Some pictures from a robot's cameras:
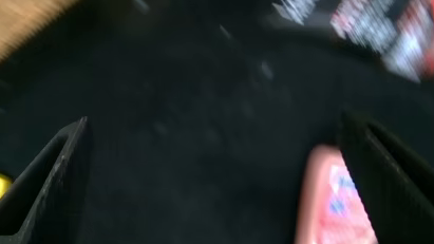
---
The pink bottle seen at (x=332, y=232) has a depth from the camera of 8.5 inches.
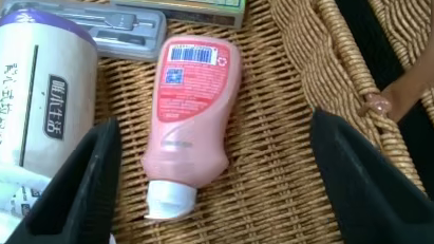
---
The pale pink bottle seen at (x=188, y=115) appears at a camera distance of 8.0 inches.
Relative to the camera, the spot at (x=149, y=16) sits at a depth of 9.6 inches.
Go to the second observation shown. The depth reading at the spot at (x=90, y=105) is 7.8 inches.
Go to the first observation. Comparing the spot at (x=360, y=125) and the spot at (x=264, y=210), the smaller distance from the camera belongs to the spot at (x=360, y=125).
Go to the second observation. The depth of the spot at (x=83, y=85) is 7.6 inches.
